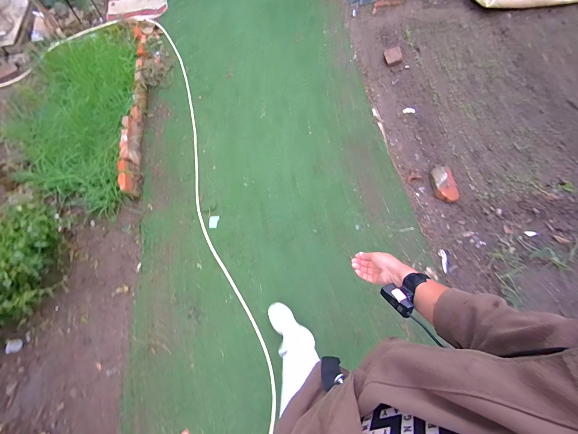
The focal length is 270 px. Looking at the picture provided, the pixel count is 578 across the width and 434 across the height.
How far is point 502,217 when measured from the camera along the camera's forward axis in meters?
1.56

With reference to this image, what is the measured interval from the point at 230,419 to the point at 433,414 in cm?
129.2

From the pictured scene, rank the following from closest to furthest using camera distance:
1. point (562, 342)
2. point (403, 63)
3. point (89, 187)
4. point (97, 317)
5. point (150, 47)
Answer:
point (562, 342)
point (97, 317)
point (89, 187)
point (403, 63)
point (150, 47)

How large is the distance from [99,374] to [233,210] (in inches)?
40.73

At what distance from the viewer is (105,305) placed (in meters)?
1.45

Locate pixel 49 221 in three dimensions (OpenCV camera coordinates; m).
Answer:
(-1.097, 0.020, 1.244)

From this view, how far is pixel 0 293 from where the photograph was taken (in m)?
1.19

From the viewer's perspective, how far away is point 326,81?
2049 millimetres

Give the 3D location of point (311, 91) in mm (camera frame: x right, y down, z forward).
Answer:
(168, -931, 2012)

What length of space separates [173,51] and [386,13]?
66.80 inches

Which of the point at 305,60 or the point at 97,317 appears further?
the point at 305,60

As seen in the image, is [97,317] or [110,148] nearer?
[97,317]

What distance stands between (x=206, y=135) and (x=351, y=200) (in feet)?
3.49

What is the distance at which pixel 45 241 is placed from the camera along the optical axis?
48.07 inches

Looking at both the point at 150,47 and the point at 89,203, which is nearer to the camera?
the point at 89,203

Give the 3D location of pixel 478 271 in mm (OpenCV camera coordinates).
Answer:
(1001, 286, 1432)

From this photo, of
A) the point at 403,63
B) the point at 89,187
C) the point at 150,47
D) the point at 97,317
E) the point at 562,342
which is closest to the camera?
the point at 562,342

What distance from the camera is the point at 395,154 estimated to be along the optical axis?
5.841 feet

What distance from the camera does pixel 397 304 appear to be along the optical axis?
551mm

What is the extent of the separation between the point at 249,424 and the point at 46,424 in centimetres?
92.5

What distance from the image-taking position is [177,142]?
182.7cm

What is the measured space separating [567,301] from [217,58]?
8.939 ft

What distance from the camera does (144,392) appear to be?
1.26 meters
